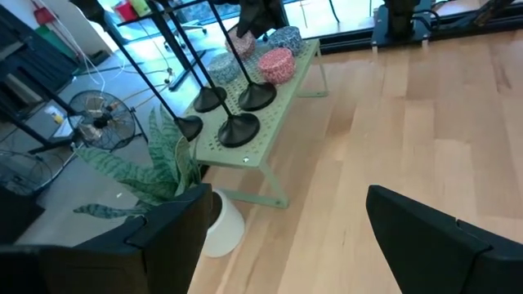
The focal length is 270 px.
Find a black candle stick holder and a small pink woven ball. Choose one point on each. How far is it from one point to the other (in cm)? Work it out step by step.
Black candle stick holder: at (257, 97), depth ≈ 44.1 cm
Small pink woven ball: at (276, 60), depth ≈ 44.3 cm
Difference in the image plane ≈ 7.0 cm
Depth difference = 44.3 − 44.1 = 0.2 cm
Total distance = √(difference in the image plane² + depth difference²) = √(7.0² + 0.2²) = 7.0 cm
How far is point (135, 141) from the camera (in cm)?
243.8
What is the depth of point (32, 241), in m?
2.001
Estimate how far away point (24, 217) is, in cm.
216.5
